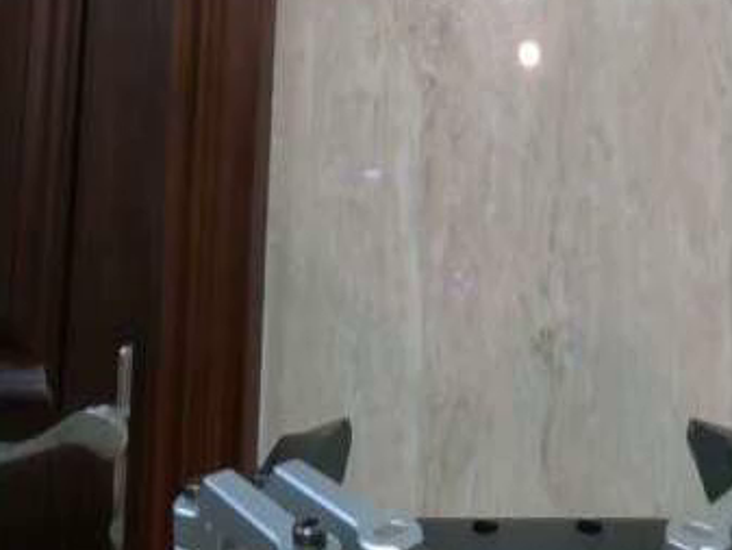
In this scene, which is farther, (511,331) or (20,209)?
(20,209)

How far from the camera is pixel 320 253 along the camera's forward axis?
0.389 m

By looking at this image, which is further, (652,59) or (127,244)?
(127,244)

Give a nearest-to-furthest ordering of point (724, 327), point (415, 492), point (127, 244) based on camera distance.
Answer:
point (724, 327), point (415, 492), point (127, 244)

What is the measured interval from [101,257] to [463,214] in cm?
28.3

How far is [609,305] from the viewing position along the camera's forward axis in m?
0.348

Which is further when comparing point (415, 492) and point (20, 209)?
point (20, 209)

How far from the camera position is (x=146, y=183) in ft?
1.707

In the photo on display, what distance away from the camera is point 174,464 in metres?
0.385

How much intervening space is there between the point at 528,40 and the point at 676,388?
15.5cm

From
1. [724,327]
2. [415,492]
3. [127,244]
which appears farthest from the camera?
[127,244]

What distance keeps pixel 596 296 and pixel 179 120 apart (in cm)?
23.0

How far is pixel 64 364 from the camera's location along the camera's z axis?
1.756 ft

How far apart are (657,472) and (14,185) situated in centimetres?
46.1

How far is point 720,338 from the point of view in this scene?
0.332 meters

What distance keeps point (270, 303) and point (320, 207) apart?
0.047 meters

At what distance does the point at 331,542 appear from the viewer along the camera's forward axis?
143 millimetres

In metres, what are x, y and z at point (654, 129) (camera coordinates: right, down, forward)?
(0.148, -0.056, 0.342)

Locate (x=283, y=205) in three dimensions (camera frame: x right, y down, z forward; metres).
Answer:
(-0.043, -0.029, 0.395)

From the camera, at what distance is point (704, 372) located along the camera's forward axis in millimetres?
334

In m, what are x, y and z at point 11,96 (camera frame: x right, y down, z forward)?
(-0.250, -0.098, 0.551)

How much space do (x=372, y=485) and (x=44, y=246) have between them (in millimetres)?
295

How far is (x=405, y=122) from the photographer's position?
0.378 metres
